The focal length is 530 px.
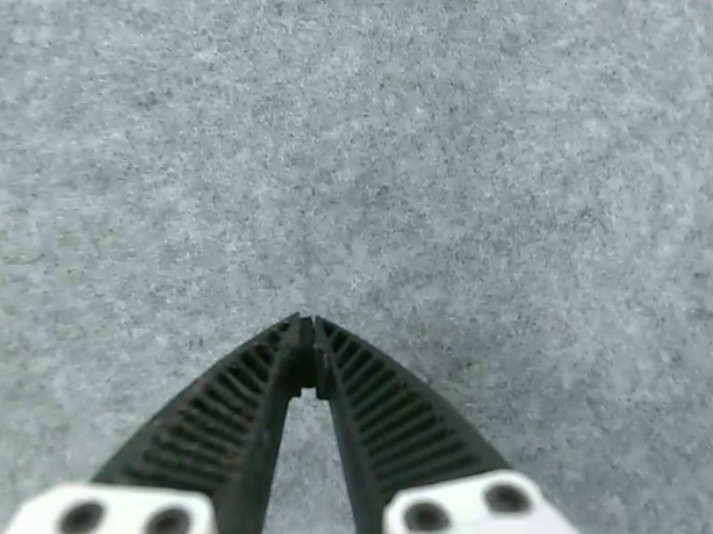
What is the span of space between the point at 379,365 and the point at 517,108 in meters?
0.12

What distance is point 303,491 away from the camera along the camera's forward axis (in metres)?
0.16

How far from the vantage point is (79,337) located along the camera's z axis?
0.16m

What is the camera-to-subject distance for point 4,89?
0.560ft

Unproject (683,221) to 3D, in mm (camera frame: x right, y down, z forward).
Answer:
(113, -16, 184)

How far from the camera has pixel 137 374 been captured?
161 millimetres

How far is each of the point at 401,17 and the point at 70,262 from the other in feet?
0.46

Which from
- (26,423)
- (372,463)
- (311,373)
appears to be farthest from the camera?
(26,423)

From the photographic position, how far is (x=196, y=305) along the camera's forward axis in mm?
166

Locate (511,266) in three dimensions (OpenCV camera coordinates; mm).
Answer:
(52, 0, 178)

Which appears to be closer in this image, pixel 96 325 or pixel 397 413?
pixel 397 413

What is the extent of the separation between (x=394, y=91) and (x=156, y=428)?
0.14 metres

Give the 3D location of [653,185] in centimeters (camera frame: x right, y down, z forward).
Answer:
(10.3, -2.9, 18.5)

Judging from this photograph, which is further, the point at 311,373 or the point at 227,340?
the point at 227,340

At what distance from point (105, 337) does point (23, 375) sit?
25 mm

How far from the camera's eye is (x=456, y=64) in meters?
0.19

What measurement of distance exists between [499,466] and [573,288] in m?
0.11

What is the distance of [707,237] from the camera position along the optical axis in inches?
7.21

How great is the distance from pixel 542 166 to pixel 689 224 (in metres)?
0.05

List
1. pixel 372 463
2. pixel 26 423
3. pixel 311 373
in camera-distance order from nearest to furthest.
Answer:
pixel 372 463
pixel 311 373
pixel 26 423

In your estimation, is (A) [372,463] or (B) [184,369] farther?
(B) [184,369]

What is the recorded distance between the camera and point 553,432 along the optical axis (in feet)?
0.56

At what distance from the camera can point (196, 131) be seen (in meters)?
0.17
